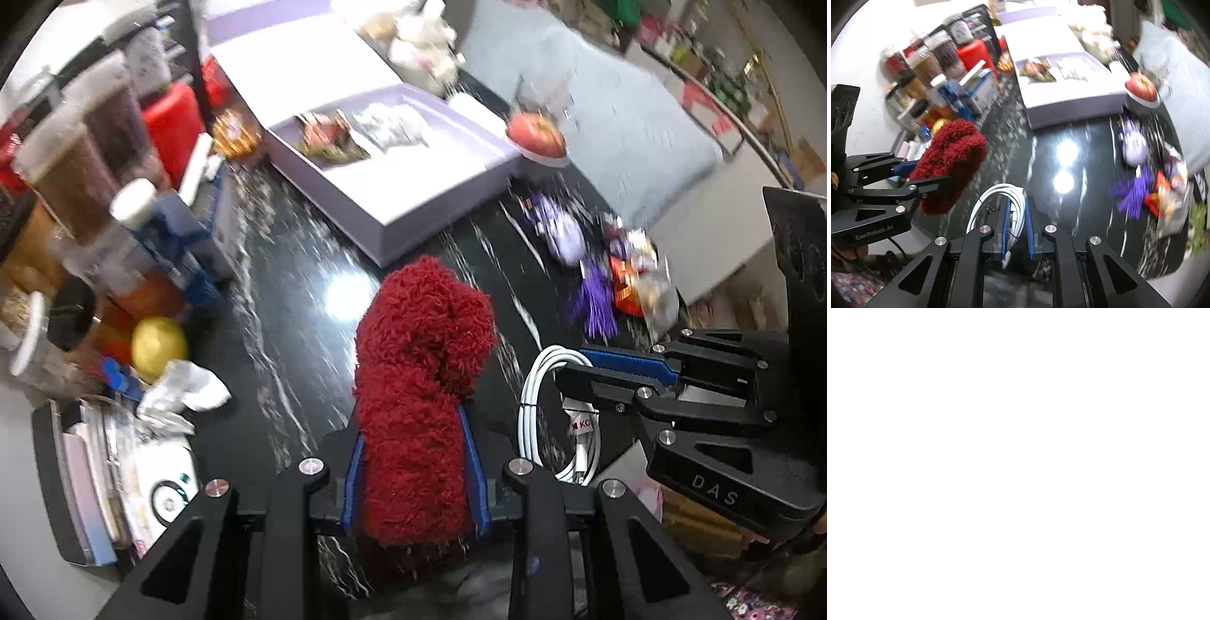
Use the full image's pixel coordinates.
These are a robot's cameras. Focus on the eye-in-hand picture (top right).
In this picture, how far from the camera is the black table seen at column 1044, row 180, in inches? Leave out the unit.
9.5

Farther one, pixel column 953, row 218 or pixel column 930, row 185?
pixel column 953, row 218

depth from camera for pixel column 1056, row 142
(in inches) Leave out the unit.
10.6

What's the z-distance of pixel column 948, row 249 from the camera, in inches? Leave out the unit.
2.4

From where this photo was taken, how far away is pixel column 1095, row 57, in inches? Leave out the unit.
12.8

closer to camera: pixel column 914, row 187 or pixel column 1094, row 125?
pixel column 914, row 187

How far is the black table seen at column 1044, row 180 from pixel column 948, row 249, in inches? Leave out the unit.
7.9

